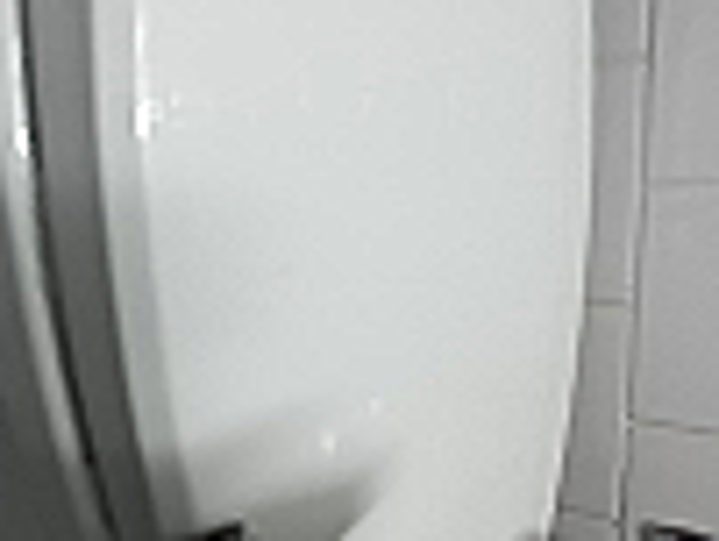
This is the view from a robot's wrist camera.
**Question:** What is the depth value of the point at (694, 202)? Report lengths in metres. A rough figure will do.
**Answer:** It's about 0.45 m away.

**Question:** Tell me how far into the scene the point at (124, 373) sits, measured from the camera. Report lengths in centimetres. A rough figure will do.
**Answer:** Maybe 11 cm.

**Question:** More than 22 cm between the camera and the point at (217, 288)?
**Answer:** No

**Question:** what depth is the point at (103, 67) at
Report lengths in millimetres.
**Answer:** Somewhere near 99 mm.

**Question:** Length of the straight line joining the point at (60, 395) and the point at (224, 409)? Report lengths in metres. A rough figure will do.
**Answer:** Roughly 0.03 m.

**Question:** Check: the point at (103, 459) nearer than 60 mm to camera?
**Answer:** No

